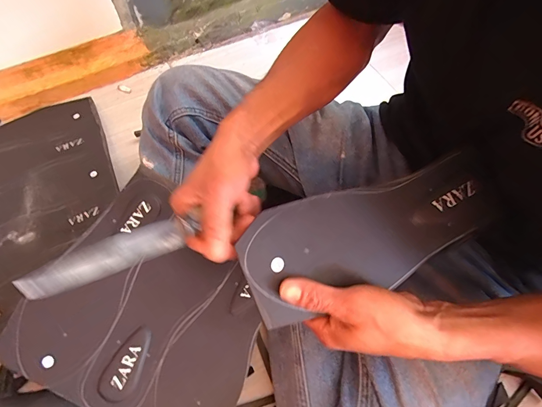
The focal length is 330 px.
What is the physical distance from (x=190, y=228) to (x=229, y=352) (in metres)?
0.208

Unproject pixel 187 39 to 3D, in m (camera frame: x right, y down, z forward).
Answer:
(-0.182, -0.355, 0.718)

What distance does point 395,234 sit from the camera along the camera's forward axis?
0.983 feet

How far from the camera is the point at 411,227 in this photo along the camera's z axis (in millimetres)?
303

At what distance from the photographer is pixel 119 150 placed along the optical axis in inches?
24.10

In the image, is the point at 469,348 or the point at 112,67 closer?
the point at 469,348

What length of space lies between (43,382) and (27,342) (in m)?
0.046

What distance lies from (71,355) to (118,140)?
0.388m

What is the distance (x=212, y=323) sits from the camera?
15.99 inches

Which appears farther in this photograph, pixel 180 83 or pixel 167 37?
pixel 167 37

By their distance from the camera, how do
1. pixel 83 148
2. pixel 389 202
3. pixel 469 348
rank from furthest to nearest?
pixel 83 148 > pixel 389 202 > pixel 469 348

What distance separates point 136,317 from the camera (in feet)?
1.281

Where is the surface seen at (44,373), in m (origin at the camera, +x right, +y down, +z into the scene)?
(-0.245, 0.184, 0.358)

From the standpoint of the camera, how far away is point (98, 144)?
0.577 metres

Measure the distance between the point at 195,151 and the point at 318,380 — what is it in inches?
12.62

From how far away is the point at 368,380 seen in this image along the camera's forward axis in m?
0.337

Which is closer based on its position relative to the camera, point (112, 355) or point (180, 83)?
point (112, 355)

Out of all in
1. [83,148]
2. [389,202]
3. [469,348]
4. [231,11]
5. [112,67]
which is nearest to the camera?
[469,348]

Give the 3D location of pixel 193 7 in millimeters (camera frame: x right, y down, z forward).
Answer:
(-167, -423, 716)

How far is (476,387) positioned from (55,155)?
67.9 cm

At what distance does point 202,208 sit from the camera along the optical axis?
280 millimetres

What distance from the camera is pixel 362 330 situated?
9.82 inches
